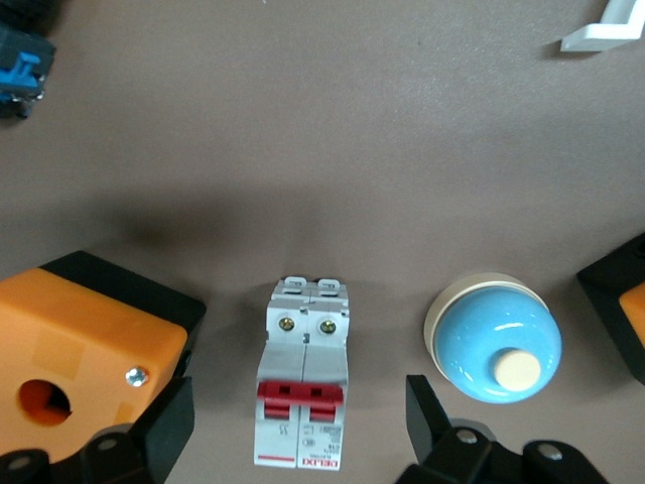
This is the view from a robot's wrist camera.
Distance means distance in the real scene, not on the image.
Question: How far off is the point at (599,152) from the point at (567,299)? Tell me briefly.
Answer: About 8 cm apart.

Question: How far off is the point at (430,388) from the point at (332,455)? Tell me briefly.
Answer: About 5 cm apart.

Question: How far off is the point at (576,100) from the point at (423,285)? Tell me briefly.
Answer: About 11 cm apart.

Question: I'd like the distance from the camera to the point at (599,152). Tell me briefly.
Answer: Around 19 cm.

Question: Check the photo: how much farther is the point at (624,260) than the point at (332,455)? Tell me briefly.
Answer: 3 cm farther.

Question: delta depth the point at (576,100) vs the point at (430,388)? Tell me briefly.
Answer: I'd say 5 cm.

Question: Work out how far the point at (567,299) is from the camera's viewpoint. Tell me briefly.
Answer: The point at (567,299) sits about 21 cm away.

